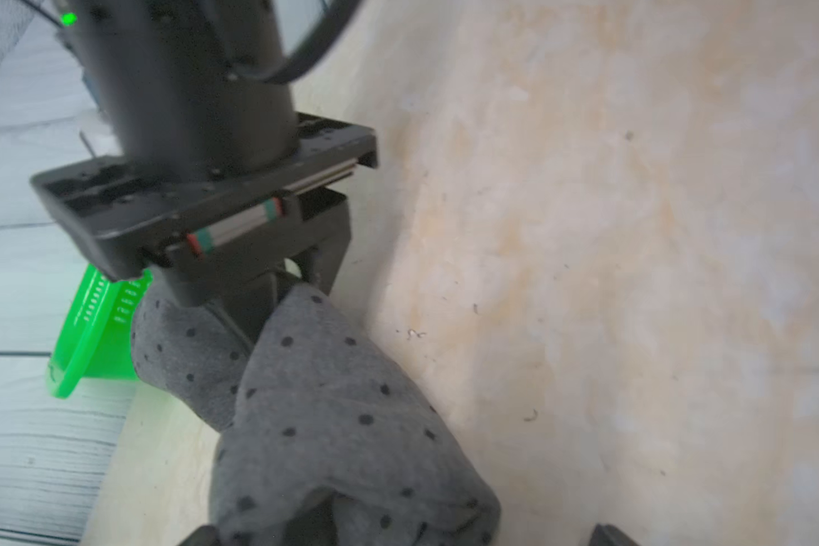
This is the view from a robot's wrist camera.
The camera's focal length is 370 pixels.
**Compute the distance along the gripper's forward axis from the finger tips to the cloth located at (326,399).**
27 mm

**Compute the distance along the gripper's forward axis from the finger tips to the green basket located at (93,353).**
180 mm

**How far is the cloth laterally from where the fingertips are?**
Left 20 mm

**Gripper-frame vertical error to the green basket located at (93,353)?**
Down 64 mm

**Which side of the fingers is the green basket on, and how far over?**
Left 229 mm

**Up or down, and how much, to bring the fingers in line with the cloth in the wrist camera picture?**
Up 17 mm

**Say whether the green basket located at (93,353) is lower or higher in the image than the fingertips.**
Higher

